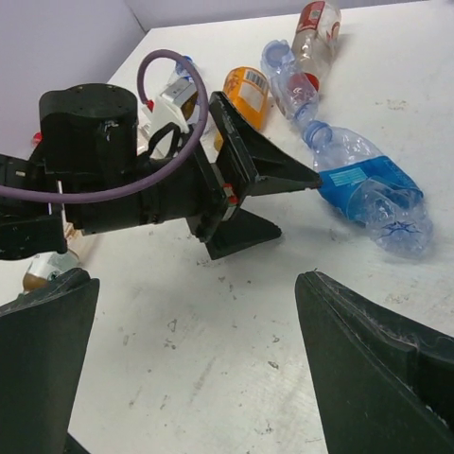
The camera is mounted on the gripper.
If a detector's box slid from the blue-labelled bottle at [369, 188] onto the orange bottle at [243, 85] by mistake, did it slide right or left? Left
In a pixel editor, which arrow, right or left, would you hold to drag a marker placed on the orange bottle at [243, 85] over to the blue-labelled bottle at [369, 188]? Right
